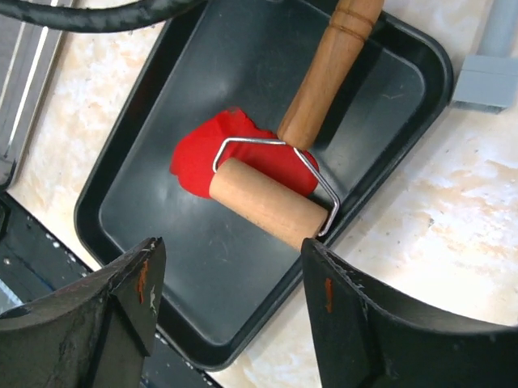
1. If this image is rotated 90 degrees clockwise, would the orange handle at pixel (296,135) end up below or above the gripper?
Below.
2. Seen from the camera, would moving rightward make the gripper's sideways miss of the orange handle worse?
No.
